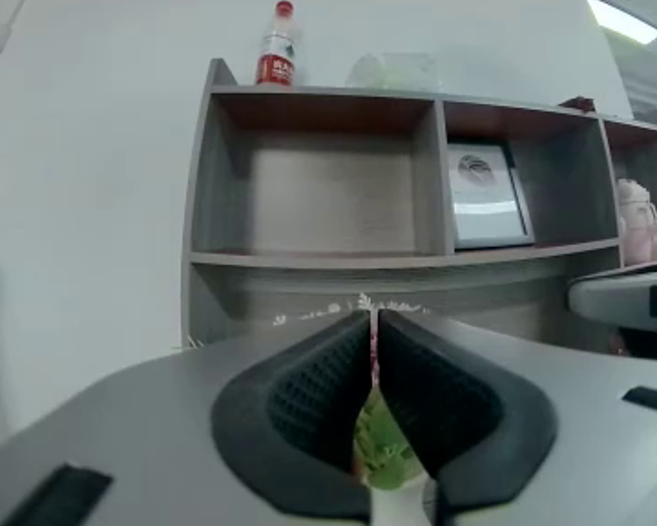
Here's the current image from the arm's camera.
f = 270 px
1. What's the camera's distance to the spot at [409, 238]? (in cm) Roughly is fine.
Approx. 46 centimetres
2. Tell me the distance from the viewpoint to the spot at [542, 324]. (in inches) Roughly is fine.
Approx. 18 inches
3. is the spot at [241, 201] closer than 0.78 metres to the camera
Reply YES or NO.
YES
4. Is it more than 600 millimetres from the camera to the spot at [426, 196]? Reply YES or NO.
NO
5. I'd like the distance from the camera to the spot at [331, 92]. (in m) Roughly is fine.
Approx. 0.31 metres
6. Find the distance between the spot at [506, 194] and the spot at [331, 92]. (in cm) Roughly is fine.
Approx. 36 centimetres
